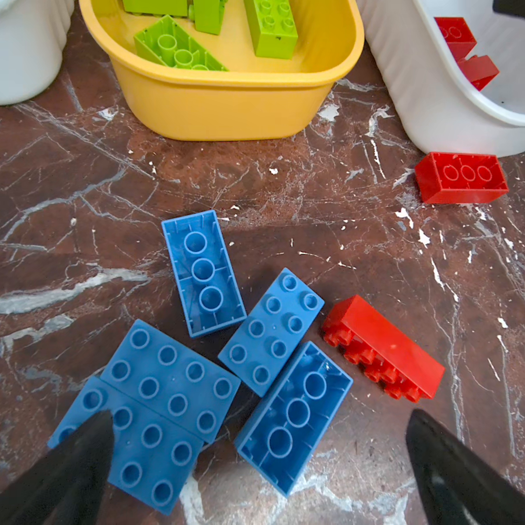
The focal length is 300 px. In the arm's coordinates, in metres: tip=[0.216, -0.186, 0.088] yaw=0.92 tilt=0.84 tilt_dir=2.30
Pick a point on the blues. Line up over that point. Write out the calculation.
Blues: pixel (204, 272)
Spot straight below the gripper: (231, 411)
Gap right in the image ≈ -0.017 m
Gap up in the image ≈ 0.069 m
Image right, in the arm's axes = (cos(yaw), sin(yaw)) = (cos(0.92), sin(0.92)) = (0.606, 0.796)
Image up, in the arm's axes = (-sin(yaw), cos(yaw)) = (-0.796, 0.606)
Move = gap right × image right + gap up × image up = -0.017 × (0.606, 0.796) + 0.069 × (-0.796, 0.606) = (-0.065, 0.028) m
New position = tip + move = (0.216, -0.186) + (-0.065, 0.028) = (0.151, -0.158) m
Distance to move = √((-0.065)² + 0.028²) = 0.071 m
Lined up before the move (within 0.02 m)? 0.071 ≥ 0.02, so no
